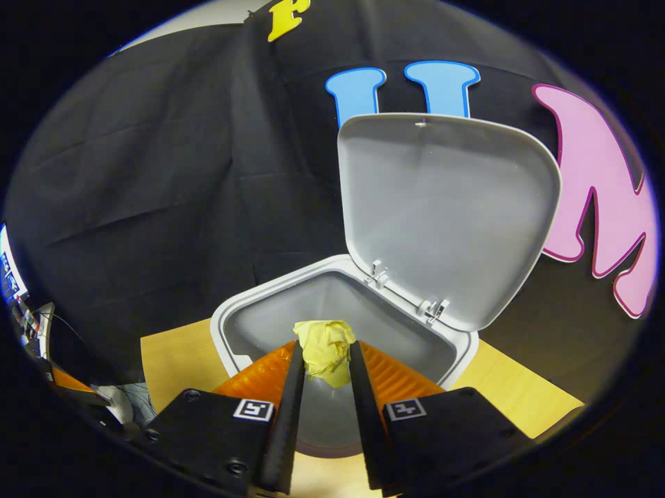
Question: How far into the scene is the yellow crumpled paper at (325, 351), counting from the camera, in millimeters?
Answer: 129

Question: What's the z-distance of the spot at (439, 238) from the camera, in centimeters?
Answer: 16.6

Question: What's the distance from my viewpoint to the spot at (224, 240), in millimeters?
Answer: 657

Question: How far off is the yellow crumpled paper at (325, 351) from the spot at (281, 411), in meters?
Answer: 0.068

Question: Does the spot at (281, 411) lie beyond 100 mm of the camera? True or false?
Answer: False

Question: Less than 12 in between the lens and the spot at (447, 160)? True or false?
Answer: True

